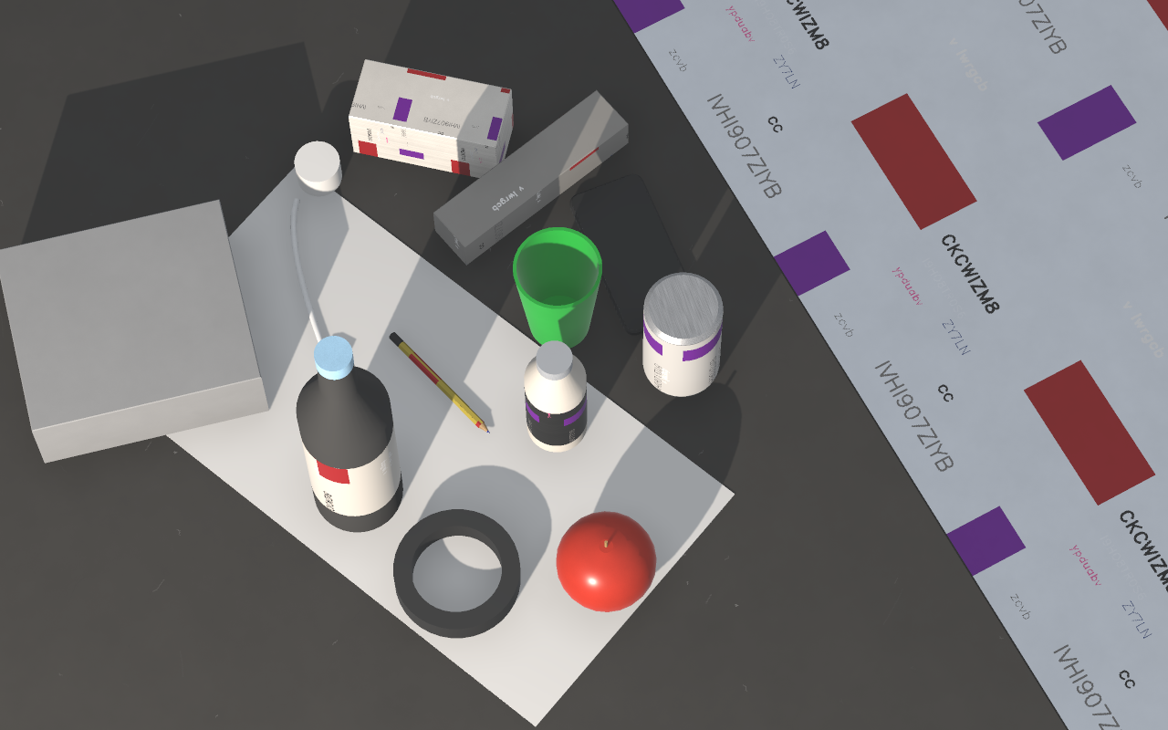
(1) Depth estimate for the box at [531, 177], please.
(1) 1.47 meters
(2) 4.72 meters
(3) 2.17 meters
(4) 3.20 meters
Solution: (4) 3.20 meters
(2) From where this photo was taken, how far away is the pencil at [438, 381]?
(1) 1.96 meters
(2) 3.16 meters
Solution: (2) 3.16 meters
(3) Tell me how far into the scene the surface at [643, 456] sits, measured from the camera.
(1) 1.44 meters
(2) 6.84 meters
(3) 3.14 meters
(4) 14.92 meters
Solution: (3) 3.14 meters
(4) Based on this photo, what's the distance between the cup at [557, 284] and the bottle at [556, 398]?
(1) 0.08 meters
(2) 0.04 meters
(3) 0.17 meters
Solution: (3) 0.17 meters
